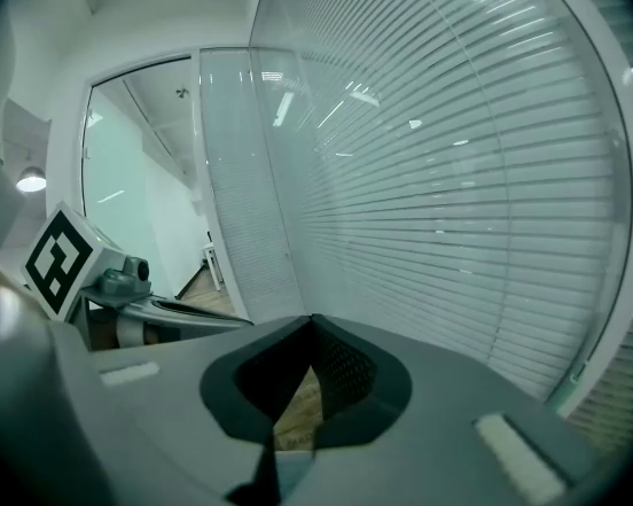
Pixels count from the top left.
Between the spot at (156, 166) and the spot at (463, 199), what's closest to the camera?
spot at (463, 199)

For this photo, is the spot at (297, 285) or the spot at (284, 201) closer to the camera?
spot at (284, 201)

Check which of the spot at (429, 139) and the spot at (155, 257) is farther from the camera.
spot at (155, 257)

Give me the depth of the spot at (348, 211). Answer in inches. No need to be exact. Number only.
19

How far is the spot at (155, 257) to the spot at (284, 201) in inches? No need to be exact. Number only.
64

